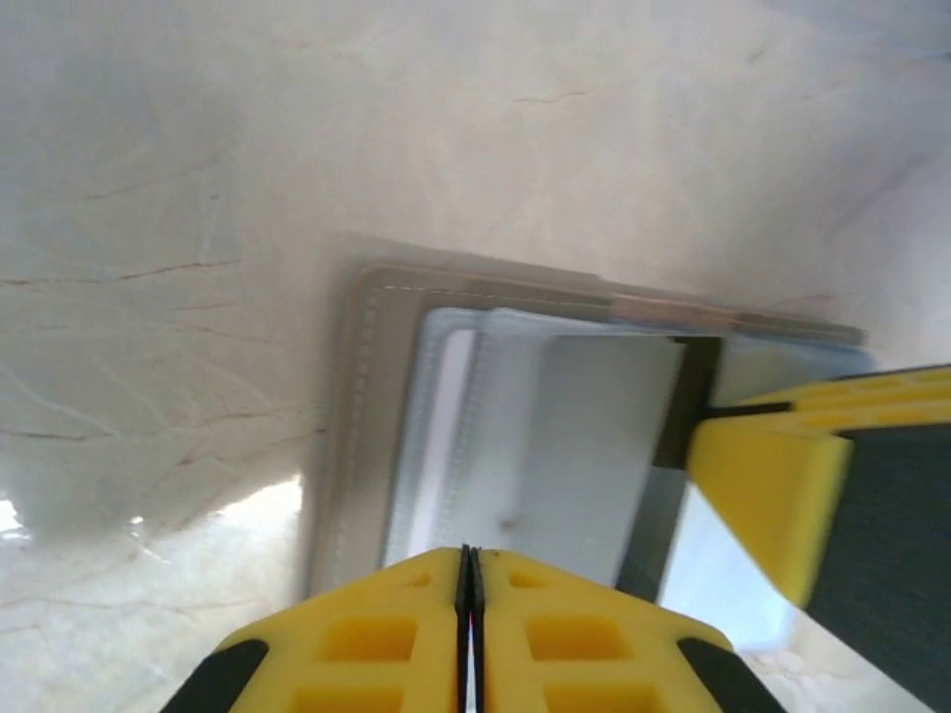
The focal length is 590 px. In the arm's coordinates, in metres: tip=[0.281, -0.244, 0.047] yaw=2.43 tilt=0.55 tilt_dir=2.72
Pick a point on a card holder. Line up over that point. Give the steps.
Card holder: at (505, 431)
Spot straight below the gripper: (400, 500)
Error right in the image ≈ 0.024 m
Error up in the image ≈ 0.010 m
Image right, in the arm's axes = (cos(yaw), sin(yaw)) = (cos(2.43), sin(2.43)) = (-0.757, 0.653)
Image up, in the arm's axes = (-sin(yaw), cos(yaw)) = (-0.653, -0.757)
Move = error right * image right + error up * image up = 0.024 * (-0.757, 0.653) + 0.010 * (-0.653, -0.757) = (-0.025, 0.008) m
Target = tip + move = (0.281, -0.244) + (-0.025, 0.008) = (0.256, -0.236) m
Distance to move = sqrt((-0.025)^2 + 0.008^2) = 0.026 m
Lined up before moving (within 0.02 m)? 0.026 >= 0.02, so no
